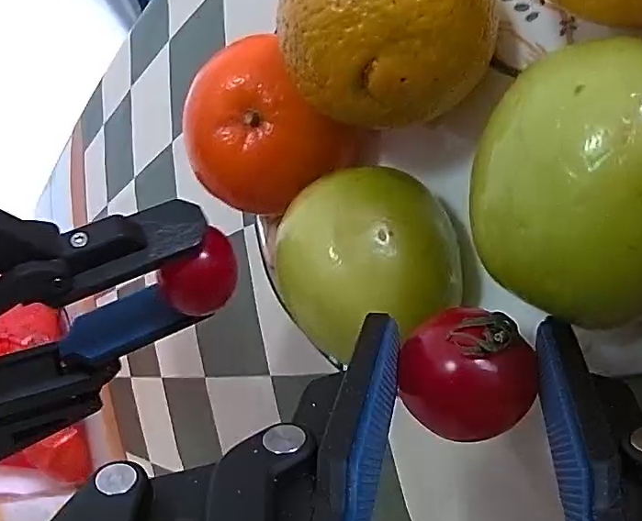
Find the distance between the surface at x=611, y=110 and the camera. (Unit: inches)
3.4
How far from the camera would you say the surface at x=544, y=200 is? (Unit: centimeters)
9.9
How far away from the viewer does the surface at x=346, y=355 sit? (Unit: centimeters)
15.5
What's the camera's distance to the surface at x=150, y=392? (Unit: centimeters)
43.6
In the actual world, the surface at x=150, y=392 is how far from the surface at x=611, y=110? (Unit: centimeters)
41.9
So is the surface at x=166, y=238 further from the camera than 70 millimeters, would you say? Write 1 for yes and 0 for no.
1
